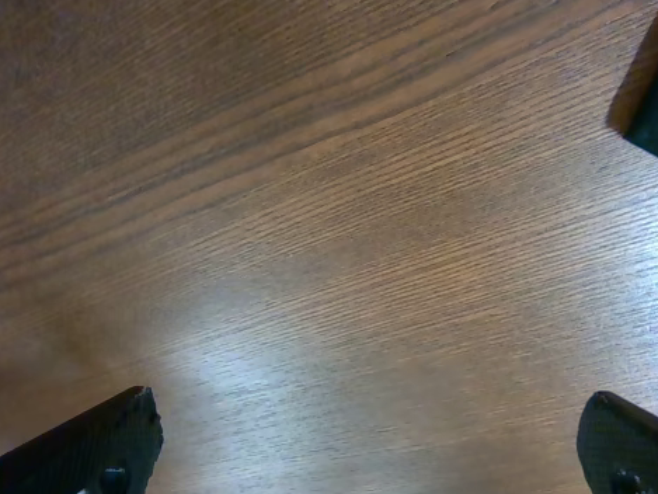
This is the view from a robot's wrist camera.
point (x=222, y=136) farther than point (x=96, y=431) by (inches): 5
point (x=495, y=170) camera depth (inches): 7
farther object (point (x=314, y=466) | point (x=602, y=385)): point (x=314, y=466)
point (x=400, y=84) depth (inches): 7
camera range to point (x=488, y=54) (inches): 7
point-to-point distance point (x=222, y=136)–point (x=400, y=84) (inches): 3
